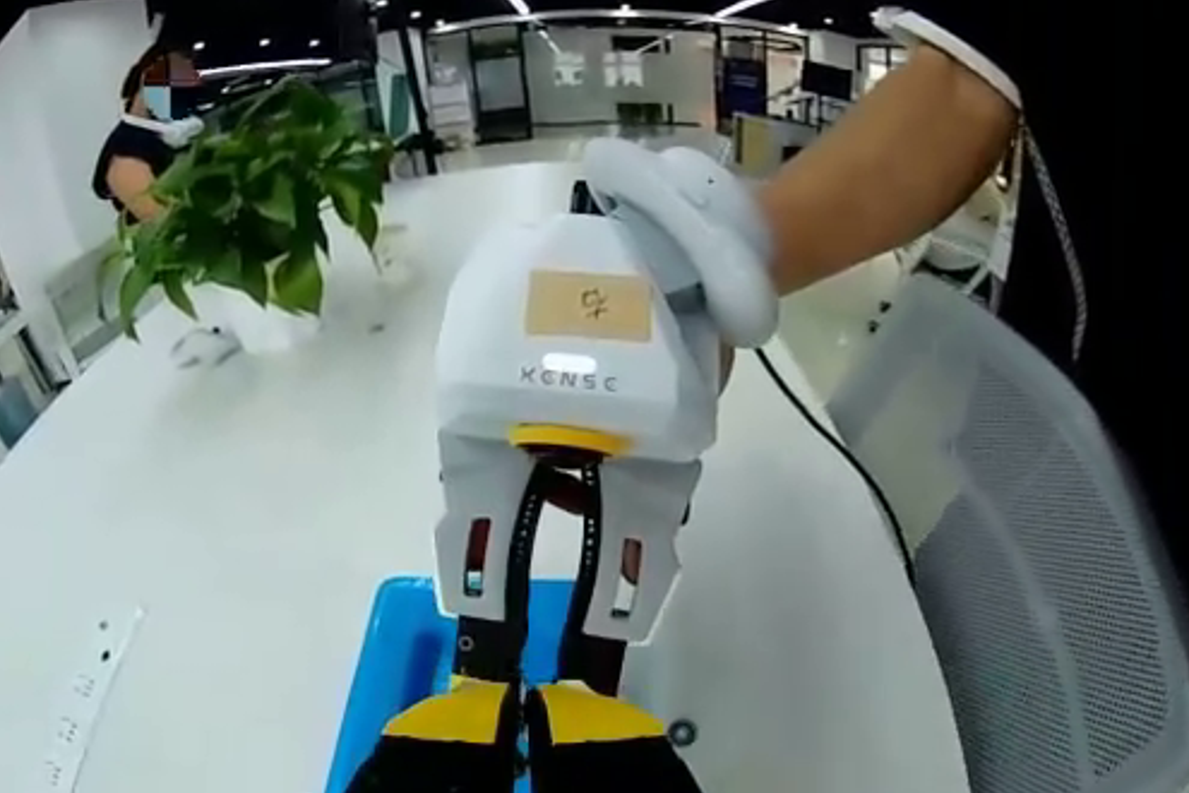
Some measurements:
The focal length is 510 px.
Query: Guess how far the tan label at <589, 303> is from the lens.
Result: 10.0 centimeters
Query: How long is the tan label at <589, 303> from one end to the other?
Result: 2.5 centimeters
